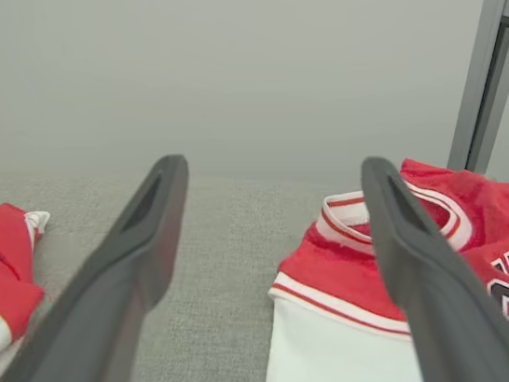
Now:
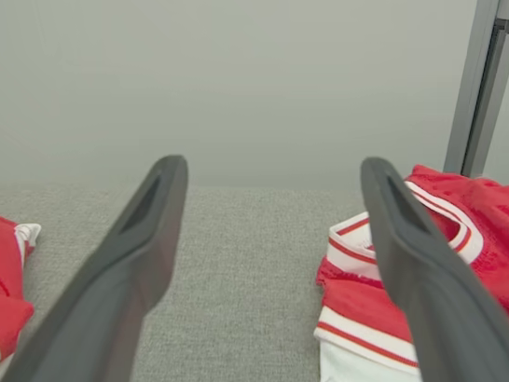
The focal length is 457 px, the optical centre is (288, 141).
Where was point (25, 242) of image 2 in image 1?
[35, 229]
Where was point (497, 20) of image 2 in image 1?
[503, 18]
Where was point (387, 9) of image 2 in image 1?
[393, 6]
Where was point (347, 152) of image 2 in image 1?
[351, 148]
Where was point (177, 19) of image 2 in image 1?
[184, 13]
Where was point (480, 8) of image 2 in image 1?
[486, 7]
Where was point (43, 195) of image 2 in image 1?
[51, 184]
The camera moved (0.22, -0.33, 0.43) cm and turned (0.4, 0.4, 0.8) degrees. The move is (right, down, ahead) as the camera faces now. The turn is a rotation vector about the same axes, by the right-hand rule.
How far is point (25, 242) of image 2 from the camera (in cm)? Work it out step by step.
Match in image 1: (35, 229)
Lens distortion: small
Without the rotation = (35, 229) rotated by (-0.4, -0.4, -0.8) degrees = (32, 236)
Disparity in x = 32 - 25 = 7 px, too small to triangulate
Depth ≈ 31.3 cm
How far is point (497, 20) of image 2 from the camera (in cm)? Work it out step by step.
Match in image 1: (503, 18)
Lens distortion: small
Without the rotation = (503, 18) rotated by (-0.4, -0.4, -0.8) degrees = (497, 19)
Disparity in y = 19 - 20 = -1 px, too small to triangulate
Depth ≈ 64.1 cm
